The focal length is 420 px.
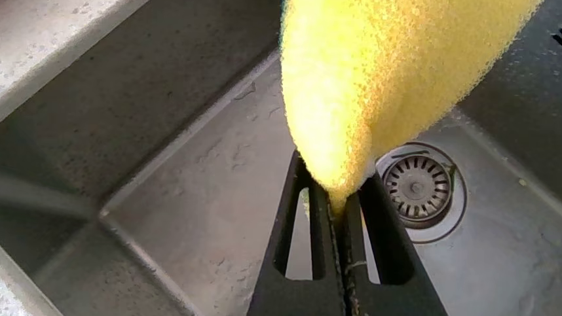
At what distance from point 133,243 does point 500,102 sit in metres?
0.424

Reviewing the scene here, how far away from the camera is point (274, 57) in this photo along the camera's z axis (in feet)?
1.707

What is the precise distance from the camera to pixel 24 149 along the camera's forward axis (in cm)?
31.7

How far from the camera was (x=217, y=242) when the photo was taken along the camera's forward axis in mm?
459

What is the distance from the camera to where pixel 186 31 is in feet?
1.209

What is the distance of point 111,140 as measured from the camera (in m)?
0.398

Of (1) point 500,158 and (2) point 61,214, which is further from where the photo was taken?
(1) point 500,158

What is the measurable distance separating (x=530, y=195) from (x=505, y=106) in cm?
12.3

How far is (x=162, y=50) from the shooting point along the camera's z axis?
14.25 inches

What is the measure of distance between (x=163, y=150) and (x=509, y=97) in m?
0.378

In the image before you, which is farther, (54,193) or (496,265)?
(496,265)

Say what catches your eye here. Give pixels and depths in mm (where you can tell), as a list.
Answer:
- drain strainer [418, 186]: 499 mm
- yellow sponge [393, 33]

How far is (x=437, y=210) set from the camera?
0.492m

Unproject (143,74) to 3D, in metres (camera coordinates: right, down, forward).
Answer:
(-0.117, -0.071, 0.365)

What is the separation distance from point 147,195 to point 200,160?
0.228ft

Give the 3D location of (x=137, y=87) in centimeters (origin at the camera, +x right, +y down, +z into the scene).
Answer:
(-12.5, -6.1, 37.0)

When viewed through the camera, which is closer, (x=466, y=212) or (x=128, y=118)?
(x=128, y=118)

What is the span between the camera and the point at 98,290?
41.1 cm
